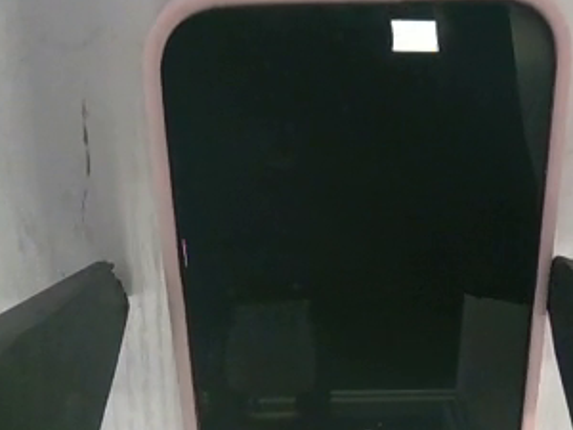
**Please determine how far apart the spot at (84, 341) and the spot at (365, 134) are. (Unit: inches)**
2.4 inches.

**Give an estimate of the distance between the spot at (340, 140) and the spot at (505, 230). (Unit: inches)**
1.5 inches.

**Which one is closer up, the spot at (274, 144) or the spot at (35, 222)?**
The spot at (274, 144).

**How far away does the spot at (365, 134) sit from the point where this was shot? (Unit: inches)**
5.2 inches.

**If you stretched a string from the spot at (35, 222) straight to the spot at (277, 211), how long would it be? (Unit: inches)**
2.1 inches.

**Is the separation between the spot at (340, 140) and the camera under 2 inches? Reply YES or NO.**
NO.

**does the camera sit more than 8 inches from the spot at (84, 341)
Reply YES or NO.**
NO.

